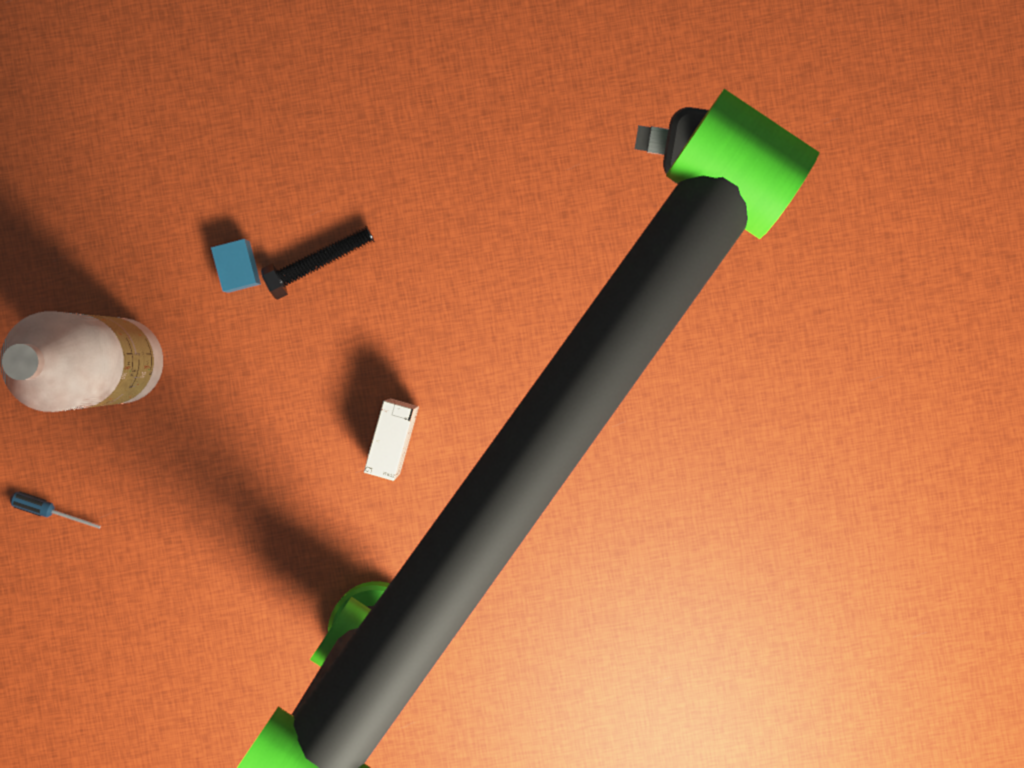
From the screwdriver located at (41, 507) to the box located at (391, 439) it is 38cm.
The box located at (391, 439) lies at roughly 145cm from the camera.
The camera is separated from the block located at (236, 265) by 149cm.
From the lens, the bolt located at (312, 262) is about 150cm away.
